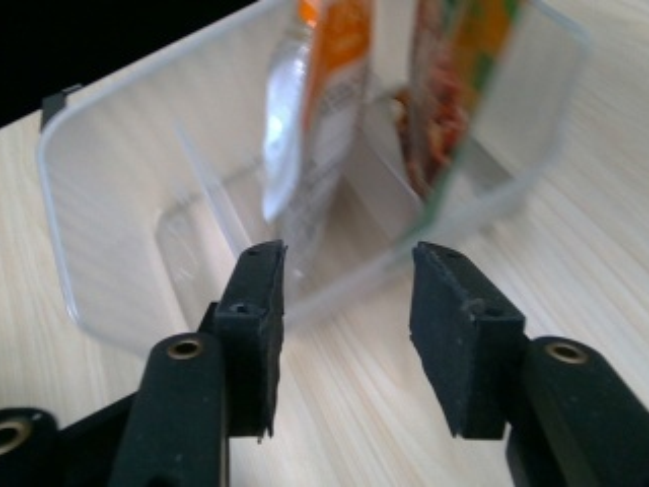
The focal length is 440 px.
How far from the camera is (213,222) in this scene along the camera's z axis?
286 millimetres

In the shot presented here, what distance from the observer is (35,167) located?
1.119ft

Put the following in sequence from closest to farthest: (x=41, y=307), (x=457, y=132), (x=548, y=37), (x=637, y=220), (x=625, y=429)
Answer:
(x=625, y=429) → (x=457, y=132) → (x=548, y=37) → (x=637, y=220) → (x=41, y=307)

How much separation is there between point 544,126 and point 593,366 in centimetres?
19.1

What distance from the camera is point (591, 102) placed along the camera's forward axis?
28.0 cm

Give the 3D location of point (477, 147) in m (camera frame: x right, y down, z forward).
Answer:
(0.095, -0.060, 0.277)

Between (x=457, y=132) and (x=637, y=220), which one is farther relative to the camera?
(x=637, y=220)

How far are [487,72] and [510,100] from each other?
120 millimetres

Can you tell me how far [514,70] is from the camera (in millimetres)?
231

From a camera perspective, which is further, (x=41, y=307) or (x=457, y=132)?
(x=41, y=307)

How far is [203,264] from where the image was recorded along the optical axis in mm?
273

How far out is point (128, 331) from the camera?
0.646 ft

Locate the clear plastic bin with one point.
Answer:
(120, 171)

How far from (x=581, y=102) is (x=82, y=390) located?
348 mm

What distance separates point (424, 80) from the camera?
0.641 ft

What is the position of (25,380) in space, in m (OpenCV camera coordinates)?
(-0.180, 0.083, 0.256)

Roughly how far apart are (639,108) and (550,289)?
0.443 feet

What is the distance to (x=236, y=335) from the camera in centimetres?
7.2
